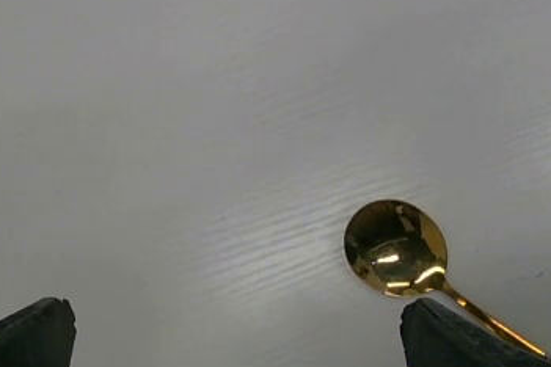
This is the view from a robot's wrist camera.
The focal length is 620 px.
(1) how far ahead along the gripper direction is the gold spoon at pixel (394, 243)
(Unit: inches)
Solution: around 3.0in
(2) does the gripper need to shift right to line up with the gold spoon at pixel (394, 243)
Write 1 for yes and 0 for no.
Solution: 1
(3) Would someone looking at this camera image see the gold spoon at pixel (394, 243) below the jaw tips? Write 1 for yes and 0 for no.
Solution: 0
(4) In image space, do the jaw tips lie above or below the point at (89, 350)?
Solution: above
